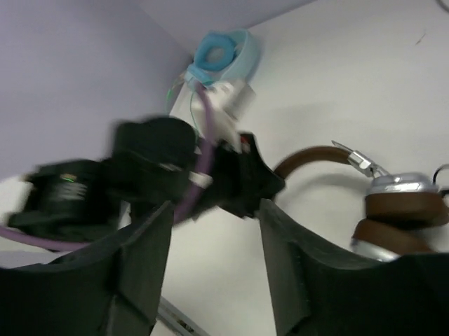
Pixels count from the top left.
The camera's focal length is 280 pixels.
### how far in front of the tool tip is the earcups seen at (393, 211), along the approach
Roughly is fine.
6 cm.

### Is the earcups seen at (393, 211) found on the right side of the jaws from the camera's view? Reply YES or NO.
YES.

